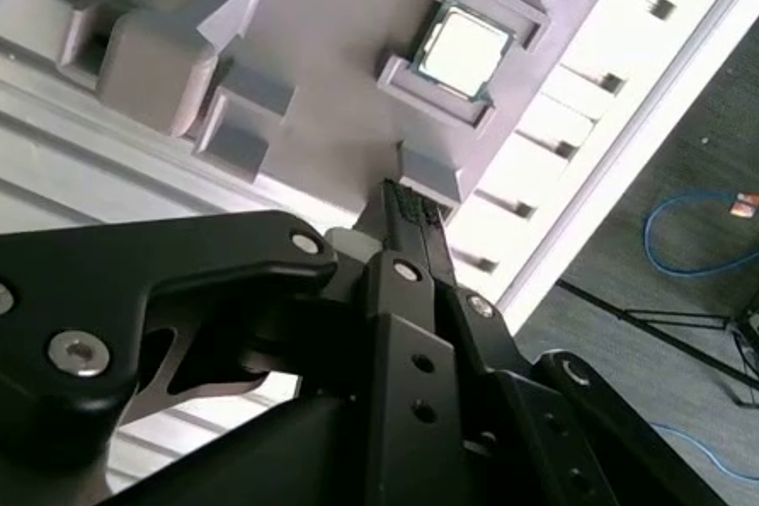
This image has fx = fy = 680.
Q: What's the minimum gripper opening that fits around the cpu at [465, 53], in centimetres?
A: About 3.6 cm, judging by the image.
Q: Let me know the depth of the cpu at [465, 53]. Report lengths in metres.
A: 0.312 m from the camera.
